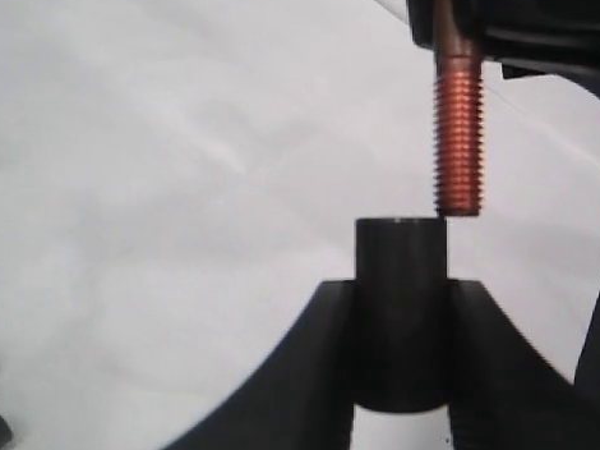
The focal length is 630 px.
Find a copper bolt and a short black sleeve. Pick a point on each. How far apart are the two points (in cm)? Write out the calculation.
Copper bolt: pixel (458, 134), depth ≈ 10.1 cm
Short black sleeve: pixel (398, 320), depth ≈ 10.8 cm
Gap across the image ≈ 3.3 cm
Depth gap = 10.8 - 10.1 = 0.7 cm
Distance = √(gap across the image² + depth gap²) = √(3.3² + 0.7²) = 3.4 cm
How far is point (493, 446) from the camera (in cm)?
7.5
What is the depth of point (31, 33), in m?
0.475
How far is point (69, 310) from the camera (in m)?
0.347
